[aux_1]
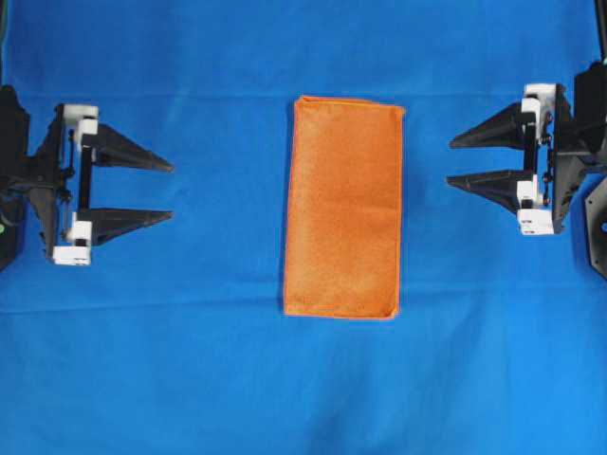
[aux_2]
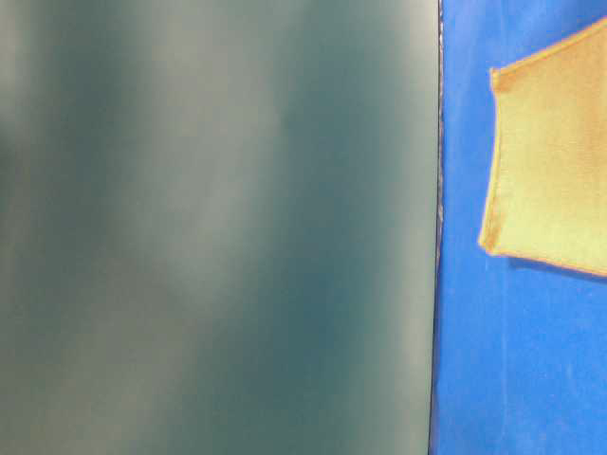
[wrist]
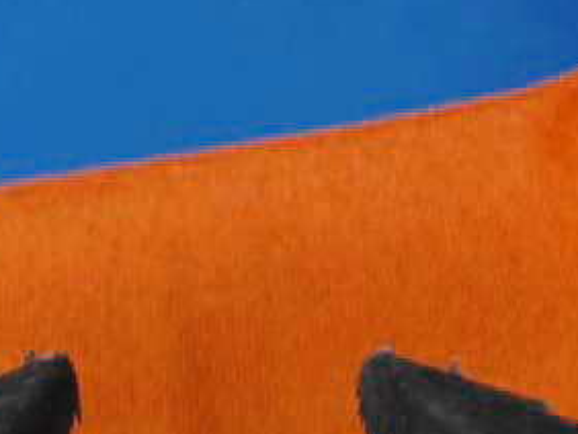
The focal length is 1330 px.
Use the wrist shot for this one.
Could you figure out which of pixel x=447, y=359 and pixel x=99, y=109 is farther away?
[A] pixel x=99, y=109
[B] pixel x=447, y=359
A
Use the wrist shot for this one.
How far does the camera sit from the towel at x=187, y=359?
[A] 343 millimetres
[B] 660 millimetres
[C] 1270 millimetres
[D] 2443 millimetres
A
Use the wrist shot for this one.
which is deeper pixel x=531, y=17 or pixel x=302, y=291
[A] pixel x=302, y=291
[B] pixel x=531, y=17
B
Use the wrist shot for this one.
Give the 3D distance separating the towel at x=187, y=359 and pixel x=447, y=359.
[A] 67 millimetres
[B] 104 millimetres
A
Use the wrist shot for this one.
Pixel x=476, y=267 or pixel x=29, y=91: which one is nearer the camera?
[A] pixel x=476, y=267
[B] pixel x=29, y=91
A
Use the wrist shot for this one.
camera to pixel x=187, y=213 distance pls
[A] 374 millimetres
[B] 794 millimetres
A
